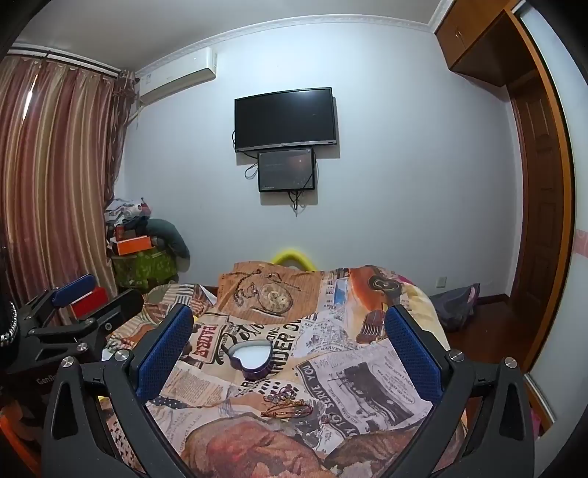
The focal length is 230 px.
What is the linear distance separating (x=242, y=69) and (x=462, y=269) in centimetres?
244.4

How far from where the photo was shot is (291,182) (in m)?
1.505

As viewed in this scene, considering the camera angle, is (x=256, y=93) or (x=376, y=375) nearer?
(x=376, y=375)

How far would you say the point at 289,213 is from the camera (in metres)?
1.629

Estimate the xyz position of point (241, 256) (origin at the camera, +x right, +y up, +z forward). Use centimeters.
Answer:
(-35.5, -10.6, 177.1)

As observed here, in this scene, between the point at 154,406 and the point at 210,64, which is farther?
the point at 210,64

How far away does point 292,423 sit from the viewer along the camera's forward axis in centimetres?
24.9

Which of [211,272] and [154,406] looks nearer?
[154,406]

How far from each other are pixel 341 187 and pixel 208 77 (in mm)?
1480

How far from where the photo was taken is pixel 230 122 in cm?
156.5

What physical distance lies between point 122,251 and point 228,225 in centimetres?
86.8

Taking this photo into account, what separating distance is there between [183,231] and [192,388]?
1687mm

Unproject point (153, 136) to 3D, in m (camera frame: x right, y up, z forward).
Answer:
(-1.268, 1.016, 1.717)

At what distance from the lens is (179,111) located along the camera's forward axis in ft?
5.329

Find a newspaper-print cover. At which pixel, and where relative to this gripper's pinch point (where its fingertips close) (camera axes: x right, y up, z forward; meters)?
[367,371], offset (0.161, -0.221, 0.251)

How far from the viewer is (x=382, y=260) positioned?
156.5cm

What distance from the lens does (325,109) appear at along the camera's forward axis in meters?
1.357

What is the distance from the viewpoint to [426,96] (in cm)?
122.3
